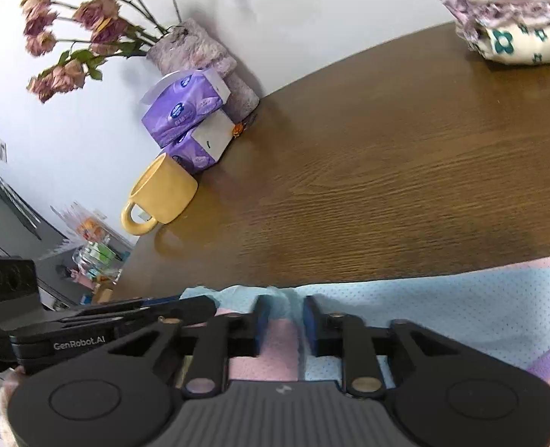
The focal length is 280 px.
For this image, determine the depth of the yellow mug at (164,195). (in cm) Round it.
About 41 cm
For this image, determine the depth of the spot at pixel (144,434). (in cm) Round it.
About 4 cm
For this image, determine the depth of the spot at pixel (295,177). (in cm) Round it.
About 28 cm
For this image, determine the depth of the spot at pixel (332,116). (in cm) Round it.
About 32 cm
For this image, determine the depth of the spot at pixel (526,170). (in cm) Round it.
About 13 cm
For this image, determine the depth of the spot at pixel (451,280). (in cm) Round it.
About 12 cm
